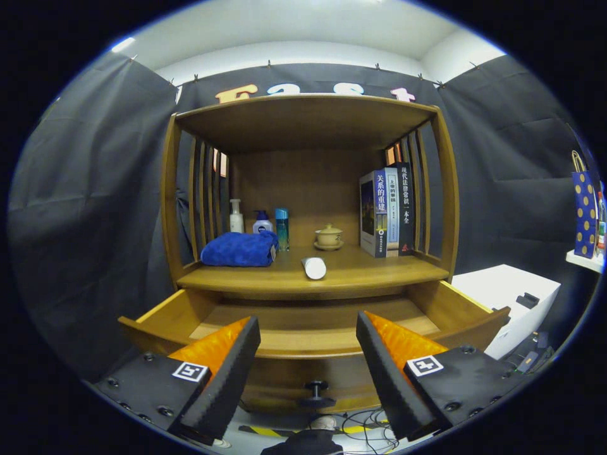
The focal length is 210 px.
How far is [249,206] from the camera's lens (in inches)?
28.13

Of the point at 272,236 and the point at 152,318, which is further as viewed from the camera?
the point at 272,236

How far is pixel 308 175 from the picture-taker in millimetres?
701

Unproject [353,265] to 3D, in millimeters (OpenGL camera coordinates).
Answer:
(113, -99, -455)

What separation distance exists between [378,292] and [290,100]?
1.891 feet

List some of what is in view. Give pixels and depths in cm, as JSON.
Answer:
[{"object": "countertop", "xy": [376, 273], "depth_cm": 38.1}, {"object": "white tube", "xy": [314, 268], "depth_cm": 36.9}]

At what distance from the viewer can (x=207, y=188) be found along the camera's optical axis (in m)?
0.530

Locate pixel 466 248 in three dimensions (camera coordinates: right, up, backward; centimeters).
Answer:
(108.9, -14.3, -106.5)

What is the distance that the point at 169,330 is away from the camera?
0.270 metres

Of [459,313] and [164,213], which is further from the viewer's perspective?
[164,213]

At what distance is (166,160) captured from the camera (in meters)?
0.319

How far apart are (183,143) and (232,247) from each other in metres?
1.078

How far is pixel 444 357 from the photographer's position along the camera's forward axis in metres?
0.058

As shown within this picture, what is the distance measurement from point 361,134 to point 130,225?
1.121 m

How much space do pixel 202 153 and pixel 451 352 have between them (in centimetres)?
62.6

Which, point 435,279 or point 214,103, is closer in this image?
point 435,279

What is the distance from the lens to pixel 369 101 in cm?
33.6

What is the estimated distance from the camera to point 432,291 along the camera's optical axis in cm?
36.3
